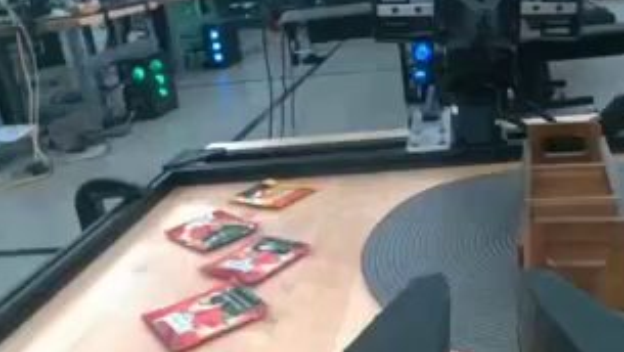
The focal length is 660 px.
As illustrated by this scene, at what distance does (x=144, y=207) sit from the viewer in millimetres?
745

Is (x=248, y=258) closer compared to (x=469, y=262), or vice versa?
(x=469, y=262)

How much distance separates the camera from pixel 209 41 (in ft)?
17.190

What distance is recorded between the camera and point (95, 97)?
184.03 inches

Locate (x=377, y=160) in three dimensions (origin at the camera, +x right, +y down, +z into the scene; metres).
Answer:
(0.077, -0.018, 0.765)

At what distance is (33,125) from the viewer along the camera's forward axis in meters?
4.433

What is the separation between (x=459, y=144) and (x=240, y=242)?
283 mm

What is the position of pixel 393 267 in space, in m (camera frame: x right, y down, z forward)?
(0.067, 0.073, 0.530)

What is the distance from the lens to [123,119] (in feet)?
16.154

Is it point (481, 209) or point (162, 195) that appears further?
point (162, 195)

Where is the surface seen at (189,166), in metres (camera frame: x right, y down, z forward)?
(-0.144, -0.011, 0.833)

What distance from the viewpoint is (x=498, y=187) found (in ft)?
2.156

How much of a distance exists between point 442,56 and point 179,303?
373 millimetres

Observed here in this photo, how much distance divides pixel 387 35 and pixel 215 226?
0.254 m

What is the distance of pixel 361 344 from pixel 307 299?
0.435 metres

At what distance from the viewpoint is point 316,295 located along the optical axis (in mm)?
510

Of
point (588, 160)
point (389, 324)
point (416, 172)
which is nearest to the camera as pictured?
point (389, 324)

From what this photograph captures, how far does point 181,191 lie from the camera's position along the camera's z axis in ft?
2.629

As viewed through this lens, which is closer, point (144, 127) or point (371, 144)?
point (371, 144)

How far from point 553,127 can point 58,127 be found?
446.5 centimetres

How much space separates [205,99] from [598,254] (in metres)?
5.139

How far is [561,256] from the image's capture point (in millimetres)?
426

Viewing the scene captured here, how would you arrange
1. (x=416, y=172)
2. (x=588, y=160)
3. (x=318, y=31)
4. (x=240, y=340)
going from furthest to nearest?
(x=318, y=31), (x=416, y=172), (x=588, y=160), (x=240, y=340)
